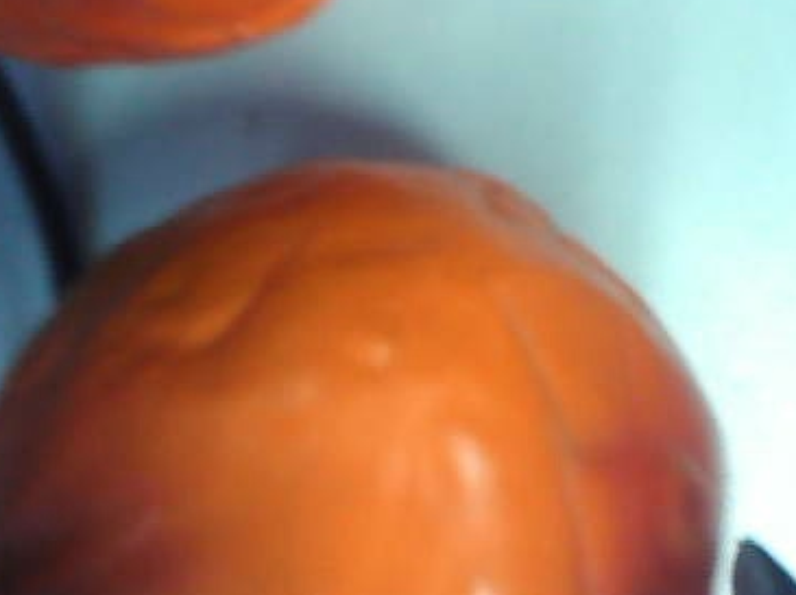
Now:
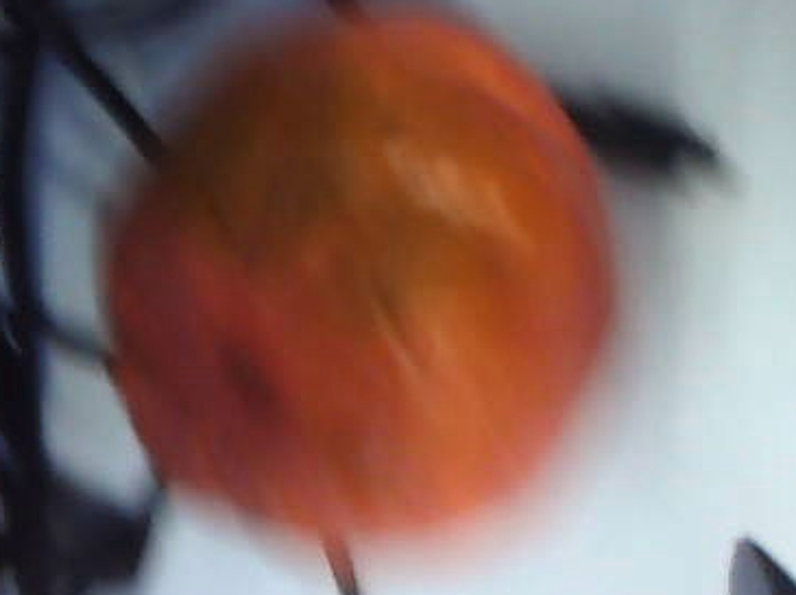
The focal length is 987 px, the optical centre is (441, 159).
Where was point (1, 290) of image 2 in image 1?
out of view
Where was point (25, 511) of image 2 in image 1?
out of view
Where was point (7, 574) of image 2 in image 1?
out of view
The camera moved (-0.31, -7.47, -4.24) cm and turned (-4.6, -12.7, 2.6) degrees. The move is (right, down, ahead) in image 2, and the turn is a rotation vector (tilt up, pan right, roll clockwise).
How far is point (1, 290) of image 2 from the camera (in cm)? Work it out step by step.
Match in image 1: out of view, so can't triangulate
Estimated depth ≈ 20.3 cm
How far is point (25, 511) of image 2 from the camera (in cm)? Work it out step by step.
Match in image 1: out of view, so can't triangulate
Estimated depth ≈ 19.6 cm
